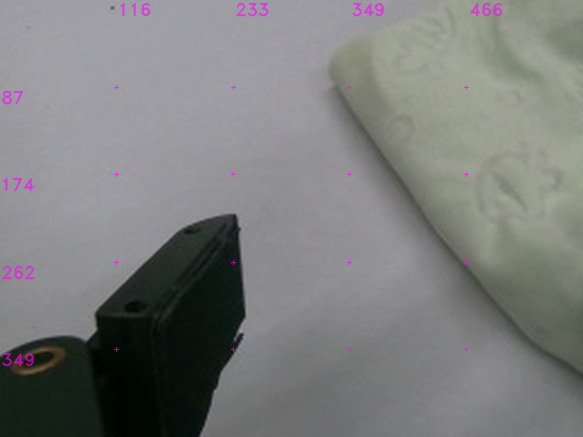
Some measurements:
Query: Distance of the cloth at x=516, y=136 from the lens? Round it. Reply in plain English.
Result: The cloth at x=516, y=136 sits about 5 inches away.
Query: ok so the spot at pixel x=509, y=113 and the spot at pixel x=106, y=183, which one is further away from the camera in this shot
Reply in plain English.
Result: The spot at pixel x=106, y=183 is the farther one.
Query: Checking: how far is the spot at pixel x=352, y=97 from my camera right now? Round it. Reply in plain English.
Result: Approximately 6 inches.
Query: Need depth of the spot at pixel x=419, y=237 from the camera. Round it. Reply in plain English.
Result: The spot at pixel x=419, y=237 sits about 5 inches away.
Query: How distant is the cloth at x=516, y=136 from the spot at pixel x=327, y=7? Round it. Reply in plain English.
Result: I'd say 4 inches.
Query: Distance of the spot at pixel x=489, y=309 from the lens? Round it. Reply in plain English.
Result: Approximately 5 inches.
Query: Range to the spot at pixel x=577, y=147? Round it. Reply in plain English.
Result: It's about 5 inches away.
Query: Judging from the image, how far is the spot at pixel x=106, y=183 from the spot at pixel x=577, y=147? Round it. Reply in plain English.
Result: Just about 5 inches.
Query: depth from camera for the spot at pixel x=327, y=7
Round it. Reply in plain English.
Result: Roughly 8 inches.
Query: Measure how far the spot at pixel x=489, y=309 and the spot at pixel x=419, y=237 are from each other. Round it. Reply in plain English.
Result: Looks like 1 inch.
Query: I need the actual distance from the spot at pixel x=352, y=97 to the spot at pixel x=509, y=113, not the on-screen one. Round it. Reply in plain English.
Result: Roughly 2 inches.
